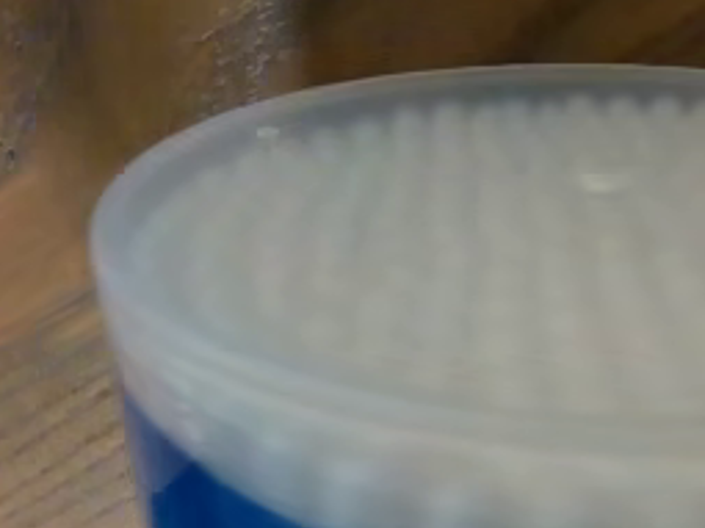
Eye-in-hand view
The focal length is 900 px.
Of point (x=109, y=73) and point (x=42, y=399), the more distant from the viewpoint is point (x=42, y=399).
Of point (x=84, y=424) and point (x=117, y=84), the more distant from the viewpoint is point (x=84, y=424).
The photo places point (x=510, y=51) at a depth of 10.3cm.
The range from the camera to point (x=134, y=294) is 11.1cm.
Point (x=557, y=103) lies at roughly 10.4cm from the camera.
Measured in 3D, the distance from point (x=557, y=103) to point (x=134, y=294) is 5.5cm.
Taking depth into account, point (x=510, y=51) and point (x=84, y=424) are 8.3cm apart.
